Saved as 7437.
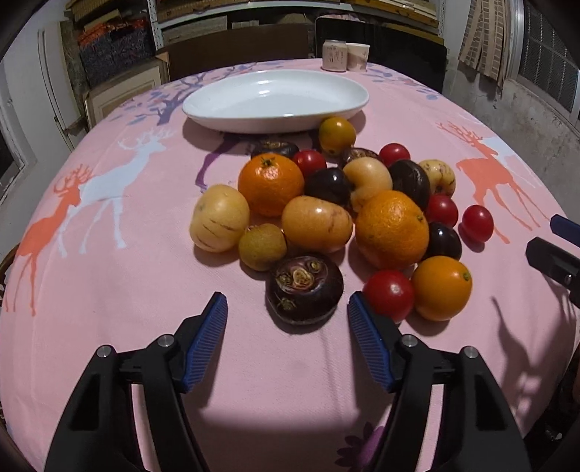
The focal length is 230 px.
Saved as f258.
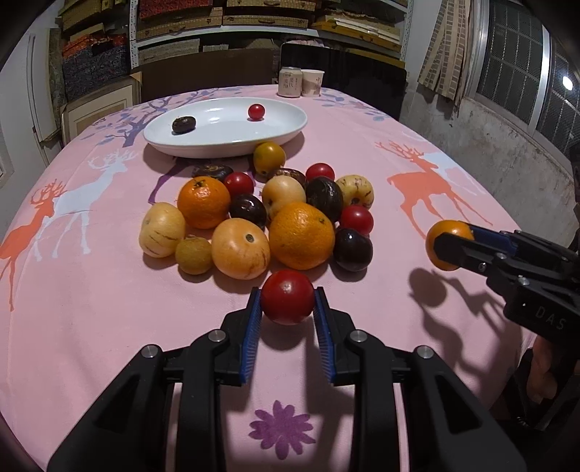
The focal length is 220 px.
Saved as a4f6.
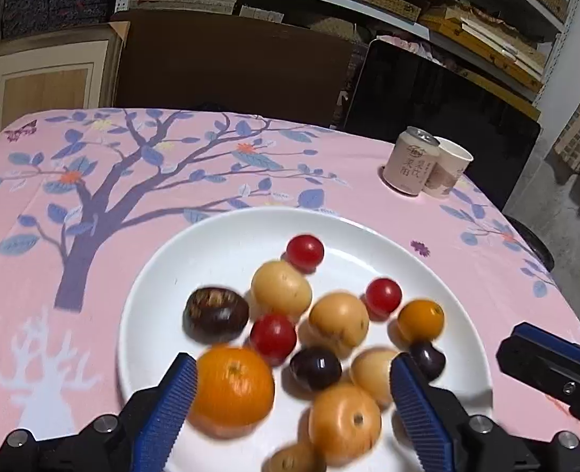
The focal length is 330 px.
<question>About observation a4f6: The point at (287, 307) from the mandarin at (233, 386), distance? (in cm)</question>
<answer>Roughly 7.1 cm</answer>
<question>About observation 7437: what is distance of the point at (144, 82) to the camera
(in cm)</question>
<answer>Roughly 89.5 cm</answer>
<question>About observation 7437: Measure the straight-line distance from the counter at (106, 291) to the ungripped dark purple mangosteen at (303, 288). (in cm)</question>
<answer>Roughly 14.2 cm</answer>
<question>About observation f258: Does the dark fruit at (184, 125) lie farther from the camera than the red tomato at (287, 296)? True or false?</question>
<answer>True</answer>
